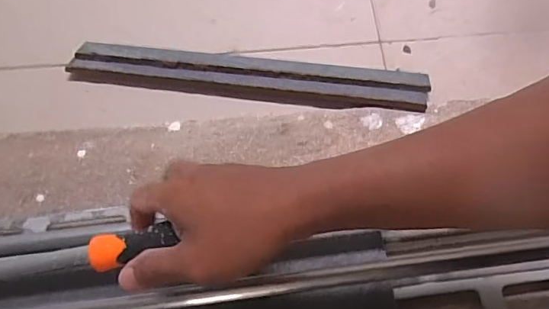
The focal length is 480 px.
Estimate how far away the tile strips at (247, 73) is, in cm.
54.3
